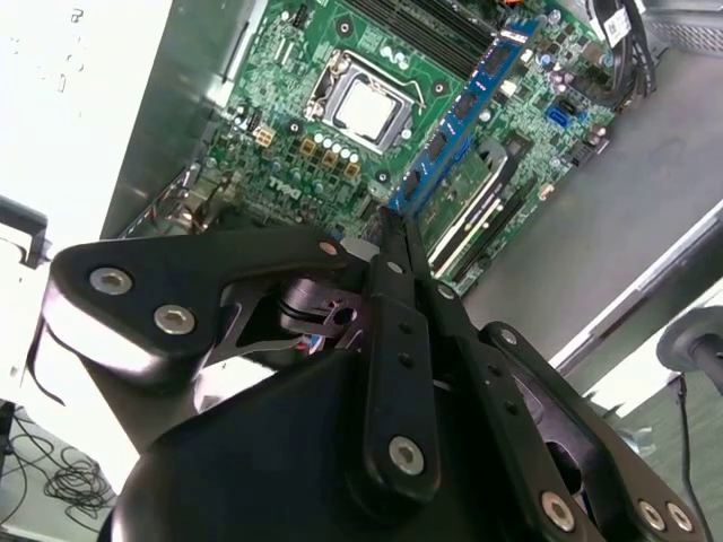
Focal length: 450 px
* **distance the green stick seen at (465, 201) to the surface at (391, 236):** 6 in
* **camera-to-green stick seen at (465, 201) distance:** 11 in
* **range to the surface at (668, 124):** 11 in
